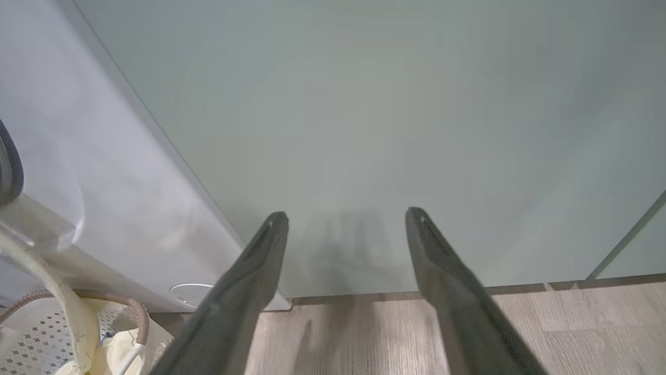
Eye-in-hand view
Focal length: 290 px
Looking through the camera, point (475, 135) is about 0.200 m away.
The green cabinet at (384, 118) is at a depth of 0.193 m.
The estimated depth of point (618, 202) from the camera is 0.248 m.
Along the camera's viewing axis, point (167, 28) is 0.156 m out.
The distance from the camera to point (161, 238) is 0.320 m.
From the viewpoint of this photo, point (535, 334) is 0.411 m away.
